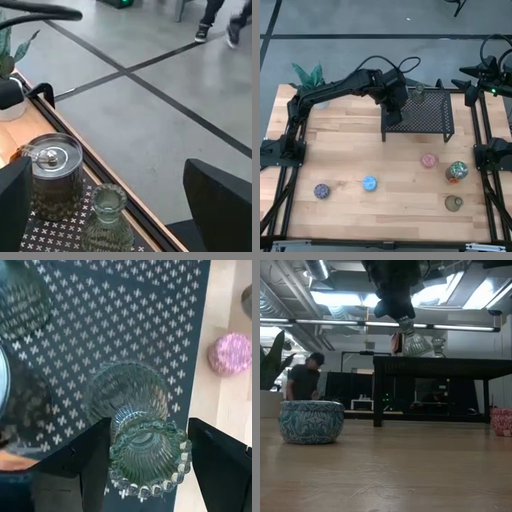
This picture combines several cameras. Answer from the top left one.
Work out how far the spot at (15, 94) is from the camera's viewpoint. No need to be exact. Don't use digits.
thirty-one centimetres
Work out how far the spot at (41, 230) is from the camera's viewpoint. No need to be exact. Don't use digits.
thirty-eight centimetres
Work out how far the spot at (214, 110) is from the camera's viewpoint. No need to be exact. Don't use digits.
two hundred twenty-two centimetres
Work out how far the spot at (11, 141) is from the camera's viewpoint. No need to be exact. Don't use digits.
sixty-eight centimetres
Work out how far the silvery can-like holder at (57, 178) is from the camera's viewpoint. No need to be exact. Don't use digits.
thirty-four centimetres
Work out how far the spot at (136, 187) is from the camera's viewpoint. No need to be exact. Don't use digits.
one hundred sixty-five centimetres
From this vantage point, how far off is the spot at (188, 62)? No need to be exact. Don't use digits.
two hundred seventy-three centimetres
Find the distance between the spot at (174, 43) and the camera. No need to be exact. Don't use digits.
two hundred ninety-nine centimetres
